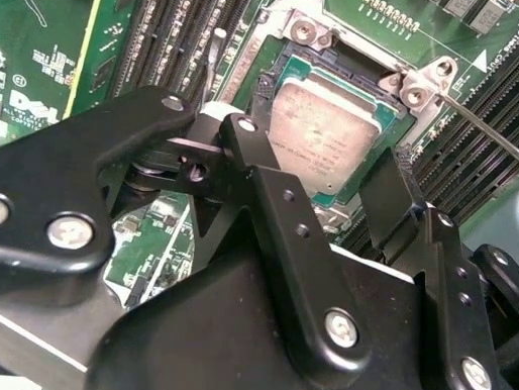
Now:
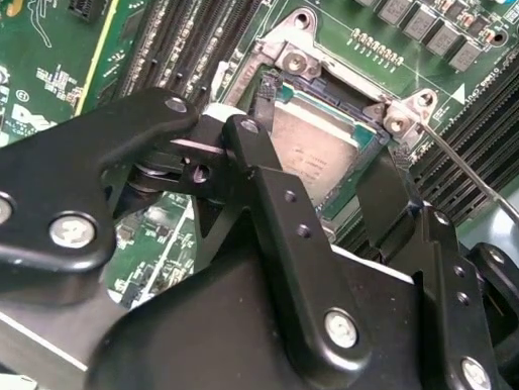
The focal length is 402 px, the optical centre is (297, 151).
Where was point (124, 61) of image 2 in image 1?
[122, 36]
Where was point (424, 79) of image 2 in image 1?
[442, 46]
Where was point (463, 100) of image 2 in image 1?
[485, 68]
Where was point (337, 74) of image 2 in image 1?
[350, 42]
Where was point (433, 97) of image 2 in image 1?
[452, 66]
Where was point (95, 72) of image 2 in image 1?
[90, 43]
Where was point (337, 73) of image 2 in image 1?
[350, 41]
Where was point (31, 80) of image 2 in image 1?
[28, 63]
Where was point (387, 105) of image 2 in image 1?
[403, 75]
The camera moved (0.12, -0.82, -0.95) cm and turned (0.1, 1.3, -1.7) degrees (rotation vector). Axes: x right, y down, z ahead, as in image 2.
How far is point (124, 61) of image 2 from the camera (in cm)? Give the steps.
Same point in image 1: (122, 36)
Lens distortion: small
With the camera's turn undone = (122, 36) rotated by (-0.1, -1.3, 1.7) degrees = (115, 30)
Parallax in y = 30 - 61 = -31 px
Pixels from centre = 30 - 151 = -121 px
Depth = (focal length * move down - pixels from centre * move ahead) / parallax = (402 * (-0.82) - (-121) * (-0.95)) / (-31) = (-329.64 - 114.95) / (-31) = -444.59 / (-31) = 14.3 cm
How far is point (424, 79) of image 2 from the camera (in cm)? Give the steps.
Same point in image 1: (442, 46)
Lens distortion: small
With the camera's turn undone = (442, 46) rotated by (-0.1, -1.3, 1.7) degrees = (435, 52)
Parallax in y = 52 - 79 = -27 px
Pixels from centre = 52 - 151 = -99 px
Depth = (focal length * move down - pixels from centre * move ahead) / parallax = (402 * (-0.82) - (-99) * (-0.95)) / (-27) = (-329.64 - 94.05) / (-27) = -423.69 / (-27) = 15.7 cm
